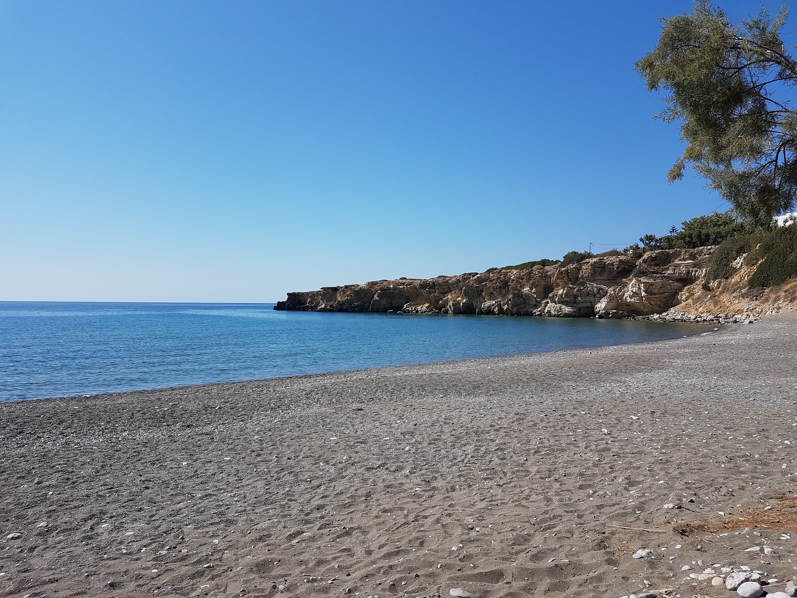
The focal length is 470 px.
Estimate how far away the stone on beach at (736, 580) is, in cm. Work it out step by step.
Opposite edges: (726, 588), (749, 572)
Actual size ≈ 21.6 cm
Apparent size = √((749 - 726)² + (588 - 572)²) = 28 px
Depth = focal length × actual size / apparent size = 470 × 21.6 / 28 = 362.6 cm
